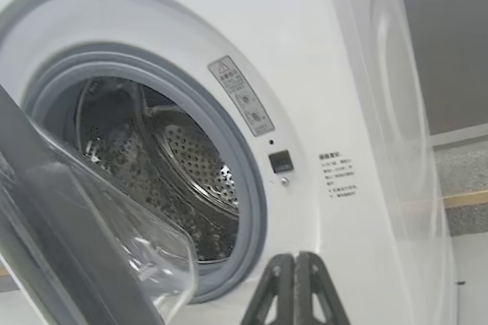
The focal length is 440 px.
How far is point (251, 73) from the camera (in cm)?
42.2
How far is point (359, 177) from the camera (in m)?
0.422
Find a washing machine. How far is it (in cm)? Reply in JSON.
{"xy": [174, 11], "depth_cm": 41.7}
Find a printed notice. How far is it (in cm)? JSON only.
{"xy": [337, 165], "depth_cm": 42.2}
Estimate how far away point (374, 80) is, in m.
0.458
